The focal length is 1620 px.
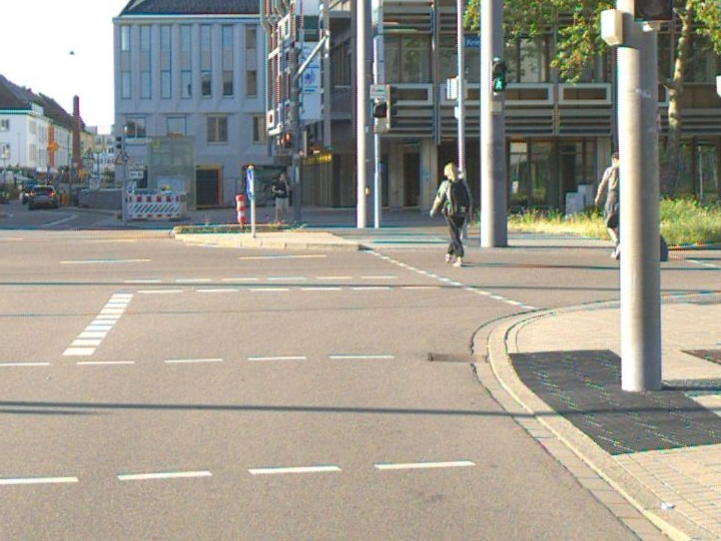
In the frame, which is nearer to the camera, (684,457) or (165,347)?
(684,457)

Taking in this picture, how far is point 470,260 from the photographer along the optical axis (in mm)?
25723

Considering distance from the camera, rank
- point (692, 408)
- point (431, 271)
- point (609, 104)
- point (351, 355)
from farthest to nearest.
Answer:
point (609, 104)
point (431, 271)
point (351, 355)
point (692, 408)

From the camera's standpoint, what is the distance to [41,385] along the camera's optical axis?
1153 centimetres

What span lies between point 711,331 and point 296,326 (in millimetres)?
3938

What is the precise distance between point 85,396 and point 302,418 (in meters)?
1.76

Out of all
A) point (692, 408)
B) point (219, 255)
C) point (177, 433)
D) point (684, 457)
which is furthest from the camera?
point (219, 255)

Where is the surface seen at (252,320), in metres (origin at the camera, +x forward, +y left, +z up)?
(16.50, 1.10, -0.48)

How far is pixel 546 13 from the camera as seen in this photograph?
5857cm

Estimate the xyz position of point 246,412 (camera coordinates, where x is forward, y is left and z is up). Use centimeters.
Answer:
(1033, 72, -86)

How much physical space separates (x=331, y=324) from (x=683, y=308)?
13.4ft

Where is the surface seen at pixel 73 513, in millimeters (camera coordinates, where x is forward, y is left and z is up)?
(7382, 1305, -1049)

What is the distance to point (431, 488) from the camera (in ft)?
26.3

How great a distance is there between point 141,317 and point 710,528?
10721 millimetres

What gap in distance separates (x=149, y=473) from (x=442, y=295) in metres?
11.6

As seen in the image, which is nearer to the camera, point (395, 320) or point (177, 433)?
point (177, 433)

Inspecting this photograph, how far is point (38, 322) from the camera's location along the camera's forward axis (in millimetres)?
16284

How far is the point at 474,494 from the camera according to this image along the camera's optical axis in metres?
7.80

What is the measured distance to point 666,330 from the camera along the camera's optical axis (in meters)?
15.3

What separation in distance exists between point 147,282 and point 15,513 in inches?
584

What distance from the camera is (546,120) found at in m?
66.6

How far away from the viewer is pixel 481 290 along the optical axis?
2063 cm
